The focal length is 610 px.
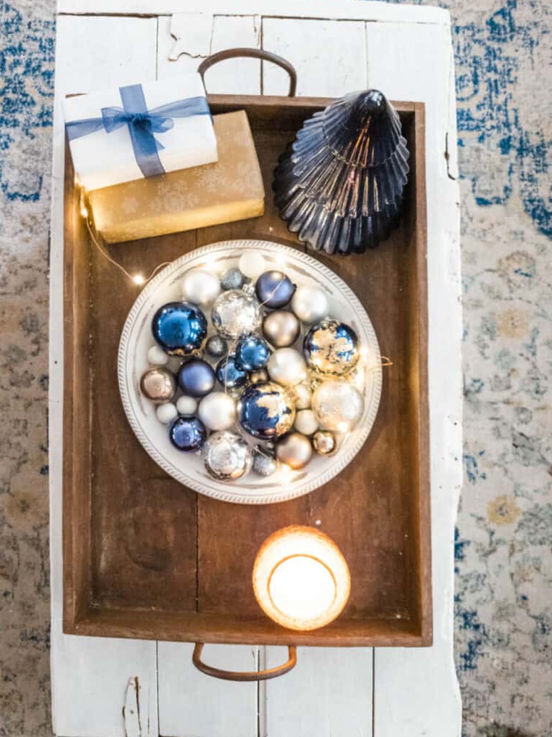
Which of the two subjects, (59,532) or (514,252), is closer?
(59,532)

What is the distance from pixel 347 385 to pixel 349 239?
19cm

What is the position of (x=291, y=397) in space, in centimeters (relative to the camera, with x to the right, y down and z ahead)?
(2, 4, 76)

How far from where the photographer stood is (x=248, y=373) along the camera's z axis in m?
0.76

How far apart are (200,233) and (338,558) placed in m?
0.46

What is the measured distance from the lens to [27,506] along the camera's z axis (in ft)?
3.84

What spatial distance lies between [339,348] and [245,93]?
412 mm

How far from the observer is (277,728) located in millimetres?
870

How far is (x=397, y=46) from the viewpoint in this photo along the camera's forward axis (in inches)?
34.5

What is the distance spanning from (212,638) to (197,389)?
0.98 ft

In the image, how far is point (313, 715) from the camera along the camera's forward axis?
0.86 m

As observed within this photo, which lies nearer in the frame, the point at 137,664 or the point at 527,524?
the point at 137,664

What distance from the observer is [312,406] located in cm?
76

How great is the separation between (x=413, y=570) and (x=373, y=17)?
77 centimetres

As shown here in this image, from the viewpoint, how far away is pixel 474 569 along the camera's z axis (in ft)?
3.86

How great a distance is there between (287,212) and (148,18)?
36 cm

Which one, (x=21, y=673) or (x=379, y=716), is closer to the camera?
(x=379, y=716)

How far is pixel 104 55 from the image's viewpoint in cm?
87

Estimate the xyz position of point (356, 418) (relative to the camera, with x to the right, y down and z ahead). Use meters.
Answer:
(0.10, 0.06, 0.76)

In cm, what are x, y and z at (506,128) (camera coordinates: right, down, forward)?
(45, -47, 119)

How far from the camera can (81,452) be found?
784 mm
